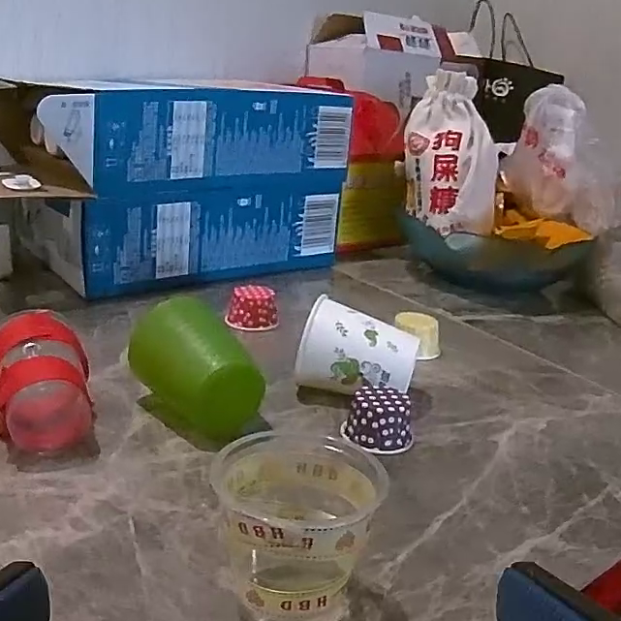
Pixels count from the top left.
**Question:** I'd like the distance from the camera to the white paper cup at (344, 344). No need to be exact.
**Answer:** 50 cm

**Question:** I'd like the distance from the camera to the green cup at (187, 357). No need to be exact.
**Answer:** 45 cm

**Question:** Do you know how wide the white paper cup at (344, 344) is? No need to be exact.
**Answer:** 8 cm

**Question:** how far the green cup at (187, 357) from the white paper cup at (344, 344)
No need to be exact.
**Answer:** 11 cm

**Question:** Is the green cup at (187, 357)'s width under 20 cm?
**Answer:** Yes

